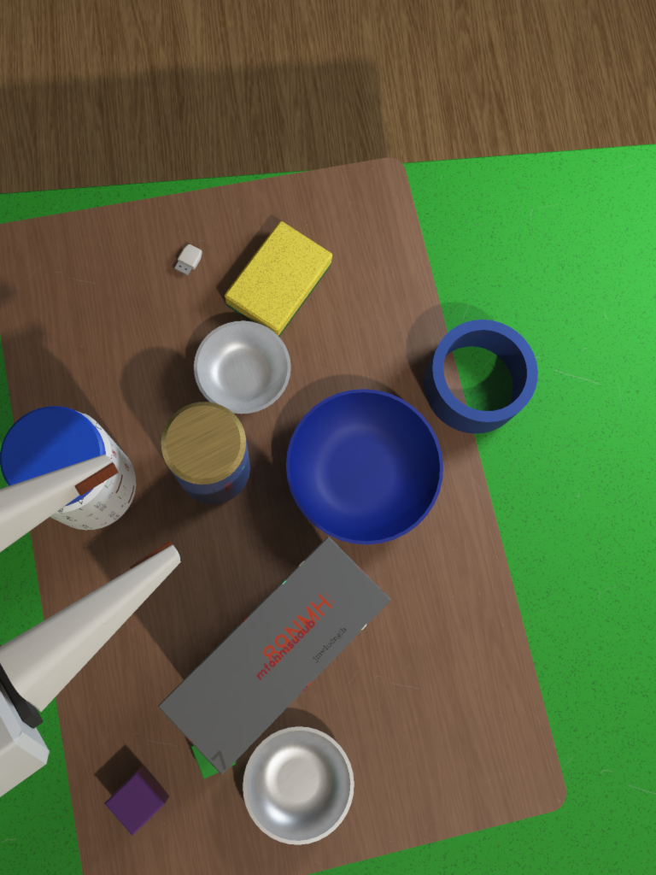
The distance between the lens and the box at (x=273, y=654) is 56.9 cm.
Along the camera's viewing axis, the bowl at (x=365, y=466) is 79.6 cm out.
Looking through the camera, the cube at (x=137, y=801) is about 69.6 cm away.
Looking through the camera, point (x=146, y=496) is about 78.2 cm away.
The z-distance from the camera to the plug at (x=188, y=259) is 82.3 cm.
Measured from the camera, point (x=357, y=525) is 77.4 cm away.
